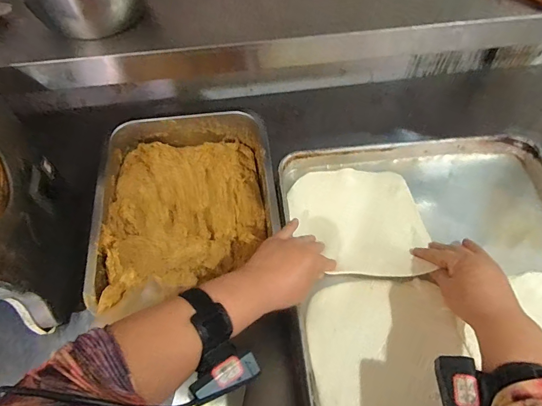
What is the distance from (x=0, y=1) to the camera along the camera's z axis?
1.684 feet

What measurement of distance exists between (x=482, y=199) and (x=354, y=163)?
0.621 ft

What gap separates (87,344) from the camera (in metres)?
0.282

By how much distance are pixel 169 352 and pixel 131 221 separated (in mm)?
293

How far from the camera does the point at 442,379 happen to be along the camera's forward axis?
13.26 inches

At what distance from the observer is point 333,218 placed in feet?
1.739

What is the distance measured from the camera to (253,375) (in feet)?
1.130

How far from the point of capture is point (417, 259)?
1.548ft

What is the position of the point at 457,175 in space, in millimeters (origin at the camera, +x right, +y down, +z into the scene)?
(283, -39, 569)

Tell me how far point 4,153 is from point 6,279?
16.9cm

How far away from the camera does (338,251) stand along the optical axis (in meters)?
0.496

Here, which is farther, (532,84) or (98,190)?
(532,84)

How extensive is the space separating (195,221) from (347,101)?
1.553 feet

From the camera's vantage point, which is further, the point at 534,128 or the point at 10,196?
the point at 534,128

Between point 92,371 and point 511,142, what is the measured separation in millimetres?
648

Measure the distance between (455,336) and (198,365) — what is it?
1.000ft

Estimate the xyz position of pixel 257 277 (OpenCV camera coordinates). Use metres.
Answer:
(-0.014, 0.082, 0.387)

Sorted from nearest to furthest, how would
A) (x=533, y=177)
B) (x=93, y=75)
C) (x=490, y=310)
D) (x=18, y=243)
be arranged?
(x=490, y=310), (x=18, y=243), (x=533, y=177), (x=93, y=75)

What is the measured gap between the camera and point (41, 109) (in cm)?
82.6

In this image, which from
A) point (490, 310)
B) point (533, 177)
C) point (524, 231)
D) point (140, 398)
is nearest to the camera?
point (140, 398)

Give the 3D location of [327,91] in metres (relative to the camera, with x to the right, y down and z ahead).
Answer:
(0.126, -0.248, 0.860)

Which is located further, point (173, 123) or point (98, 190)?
point (173, 123)

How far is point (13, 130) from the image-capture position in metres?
0.508
